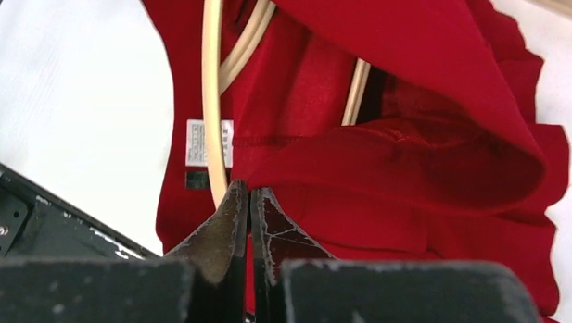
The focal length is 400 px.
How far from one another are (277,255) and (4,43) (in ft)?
1.56

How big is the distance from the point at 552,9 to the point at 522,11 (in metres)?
0.03

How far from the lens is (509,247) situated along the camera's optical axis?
0.38 m

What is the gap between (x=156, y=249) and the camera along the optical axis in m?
0.41

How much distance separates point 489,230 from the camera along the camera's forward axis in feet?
1.23

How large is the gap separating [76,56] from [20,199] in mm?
163

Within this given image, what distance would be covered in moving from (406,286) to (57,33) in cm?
48.0

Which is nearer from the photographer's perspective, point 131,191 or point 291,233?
point 291,233

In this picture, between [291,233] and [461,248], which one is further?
[461,248]

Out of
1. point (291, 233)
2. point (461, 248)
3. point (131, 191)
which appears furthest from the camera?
point (131, 191)

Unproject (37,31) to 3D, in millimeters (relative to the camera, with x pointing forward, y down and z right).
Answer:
(410, -143, -273)

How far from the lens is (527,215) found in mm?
383

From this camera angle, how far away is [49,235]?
406 millimetres

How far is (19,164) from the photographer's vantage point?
408 mm

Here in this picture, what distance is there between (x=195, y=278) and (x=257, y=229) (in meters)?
0.06

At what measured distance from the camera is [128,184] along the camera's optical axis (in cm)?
40.7

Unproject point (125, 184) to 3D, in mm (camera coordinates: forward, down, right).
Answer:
(407, 24, -168)

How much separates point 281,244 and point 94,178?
37.9cm

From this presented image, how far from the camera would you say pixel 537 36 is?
40.6 cm

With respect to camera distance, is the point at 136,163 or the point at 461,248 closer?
the point at 461,248

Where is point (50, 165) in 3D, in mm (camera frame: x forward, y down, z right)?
(408, 4, -251)

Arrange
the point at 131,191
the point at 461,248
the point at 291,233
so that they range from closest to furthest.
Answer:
the point at 291,233
the point at 461,248
the point at 131,191

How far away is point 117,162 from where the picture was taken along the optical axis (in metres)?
0.41
